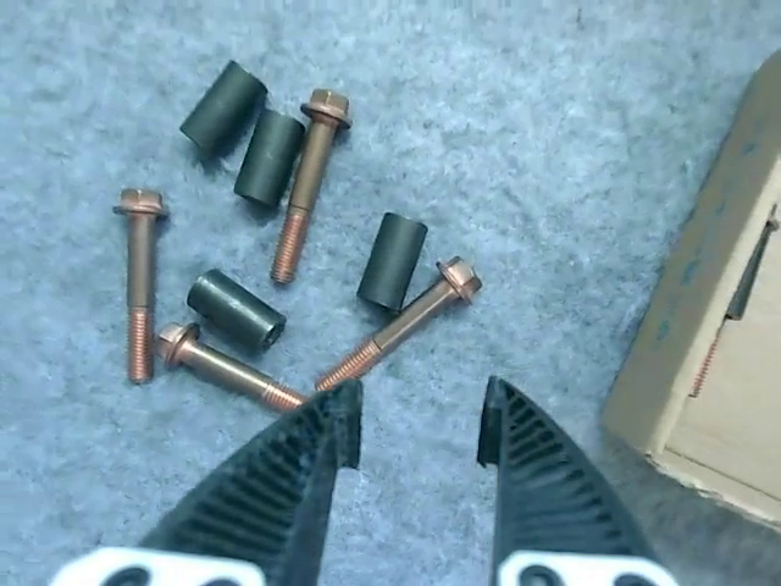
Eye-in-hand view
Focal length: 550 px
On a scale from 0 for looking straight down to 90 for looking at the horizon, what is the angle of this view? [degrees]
6°
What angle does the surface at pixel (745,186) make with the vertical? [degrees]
0°
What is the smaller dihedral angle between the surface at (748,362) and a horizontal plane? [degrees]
1°
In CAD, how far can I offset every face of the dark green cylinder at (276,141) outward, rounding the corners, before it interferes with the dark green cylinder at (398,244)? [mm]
39 mm
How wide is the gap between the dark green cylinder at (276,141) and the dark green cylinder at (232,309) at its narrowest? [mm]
29 mm
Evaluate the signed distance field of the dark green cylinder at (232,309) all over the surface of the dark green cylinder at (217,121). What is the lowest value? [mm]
43 mm
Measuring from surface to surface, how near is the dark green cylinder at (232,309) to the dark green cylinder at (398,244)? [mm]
30 mm
